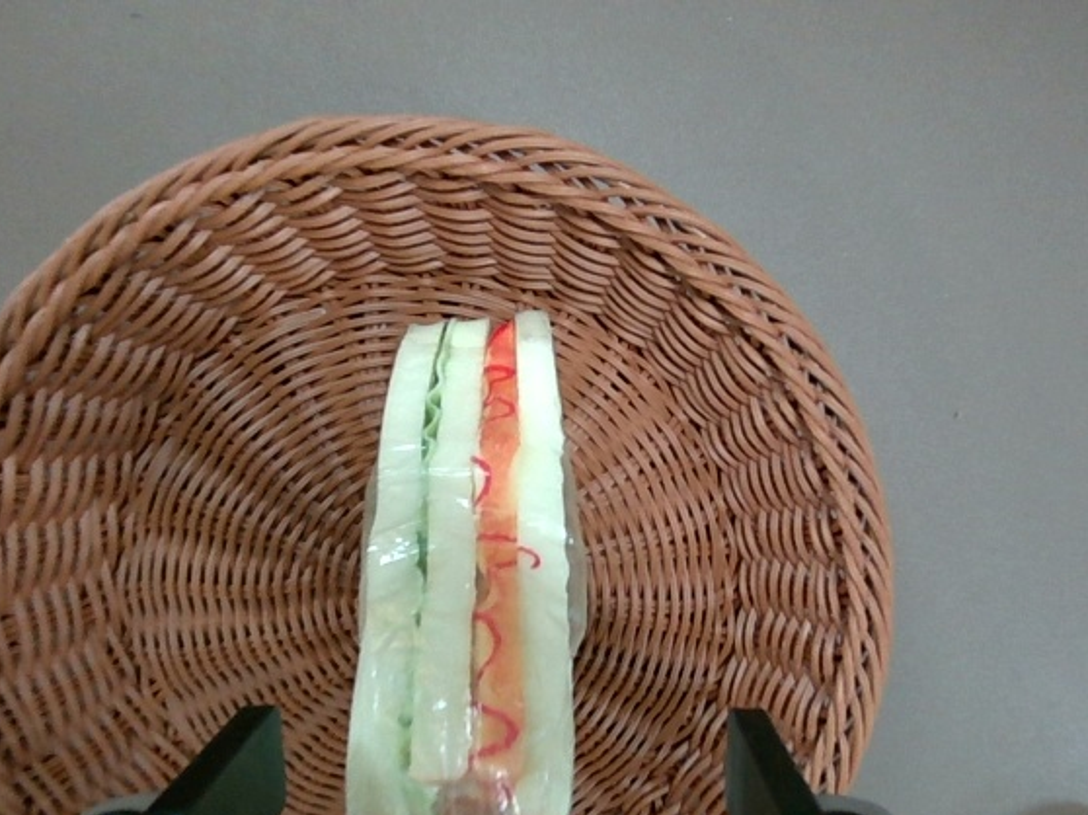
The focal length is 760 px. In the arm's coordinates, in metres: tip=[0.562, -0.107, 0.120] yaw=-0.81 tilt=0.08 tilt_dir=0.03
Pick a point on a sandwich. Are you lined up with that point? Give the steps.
Sandwich: pixel (468, 624)
Where the gripper would land: (510, 716)
Gap right in the picture ≈ -0.009 m
Gap up in the picture ≈ 0.018 m
Picture right, in the arm's axes = (cos(yaw), sin(yaw)) = (cos(-0.81), sin(-0.81)) = (0.689, -0.724)
Picture up, in the arm's axes = (-sin(yaw), cos(yaw)) = (0.724, 0.689)
Move = gap right · picture right + gap up · picture up = -0.009 · (0.689, -0.724) + 0.018 · (0.724, 0.689) = (0.007, 0.019) m
Goal = tip + move = (0.562, -0.107) + (0.007, 0.019) = (0.569, -0.088) m
Length of the move = √(0.007² + 0.019²) = 0.02025 m
Lined up (within 0.02 m)? 0.02025 ≥ 0.02, so no
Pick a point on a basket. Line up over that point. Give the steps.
Basket: pixel (114, 468)
Where the gripper would land: (510, 716)
Gap right in the picture ≈ -0.134 m
Gap up in the picture ≈ 0.048 m
Picture right, in the arm's axes = (cos(yaw), sin(yaw)) = (cos(-0.81), sin(-0.81)) = (0.689, -0.724)
Picture up, in the arm's axes = (-sin(yaw), cos(yaw)) = (0.724, 0.689)
Move = gap right · picture right + gap up · picture up = -0.134 · (0.689, -0.724) + 0.048 · (0.724, 0.689) = (-0.058, 0.130) m
Goal = tip + move = (0.562, -0.107) + (-0.058, 0.130) = (0.504, 0.023) m
Length of the move = √((-0.058)² + 0.130²) = 0.142 m
Lined up already (within 0.02 m)? 0.142 ≥ 0.02, so no
